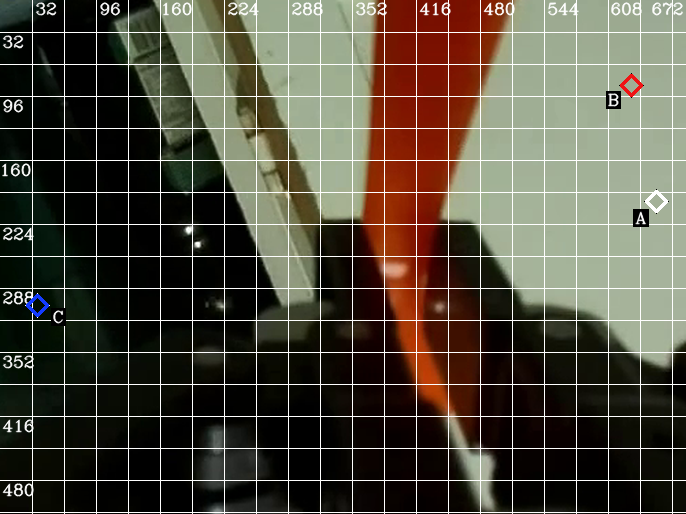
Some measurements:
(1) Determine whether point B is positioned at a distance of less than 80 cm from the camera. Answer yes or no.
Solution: yes
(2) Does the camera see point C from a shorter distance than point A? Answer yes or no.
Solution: no
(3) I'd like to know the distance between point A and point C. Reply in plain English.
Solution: The distance of point A from point C is about 34.2 cm.
